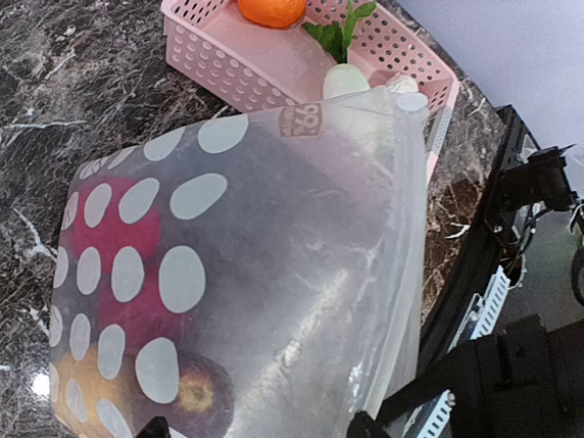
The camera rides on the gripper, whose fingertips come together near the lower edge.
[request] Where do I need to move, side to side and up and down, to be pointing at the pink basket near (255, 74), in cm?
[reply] 0.1 to the left, 11.0 up
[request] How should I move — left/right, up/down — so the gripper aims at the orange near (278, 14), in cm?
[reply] 2.5 to the right, 19.1 up
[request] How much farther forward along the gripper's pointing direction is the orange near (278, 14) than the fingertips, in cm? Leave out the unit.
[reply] 35.5
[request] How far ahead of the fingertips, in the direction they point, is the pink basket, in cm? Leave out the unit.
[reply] 25.1
